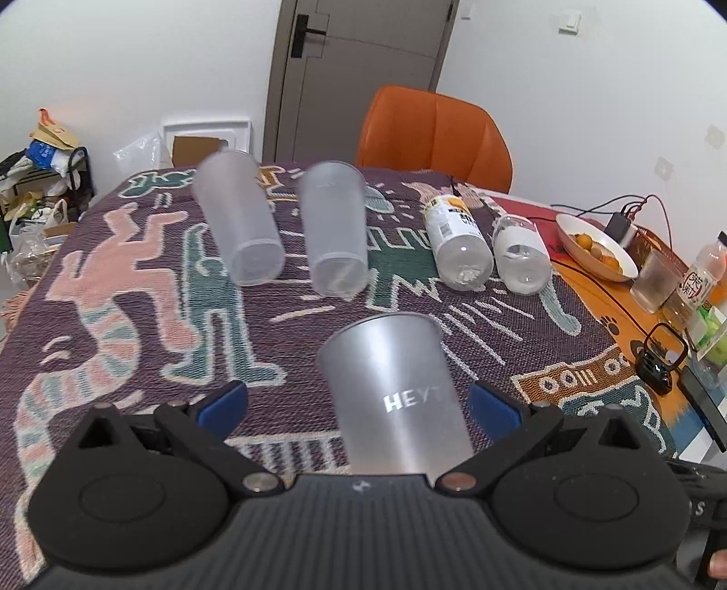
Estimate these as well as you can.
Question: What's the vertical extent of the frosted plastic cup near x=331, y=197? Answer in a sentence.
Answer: It stands 7.3 centimetres high.

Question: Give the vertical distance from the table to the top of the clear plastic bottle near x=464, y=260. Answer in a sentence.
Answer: Its top is 5.9 centimetres up.

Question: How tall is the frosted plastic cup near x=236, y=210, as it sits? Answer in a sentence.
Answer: It stands 7.8 centimetres high.

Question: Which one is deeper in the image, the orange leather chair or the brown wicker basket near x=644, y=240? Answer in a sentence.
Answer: The farther one is the orange leather chair.

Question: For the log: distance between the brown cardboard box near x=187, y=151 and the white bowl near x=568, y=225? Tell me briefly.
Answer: About 156.3 centimetres, straight-line.

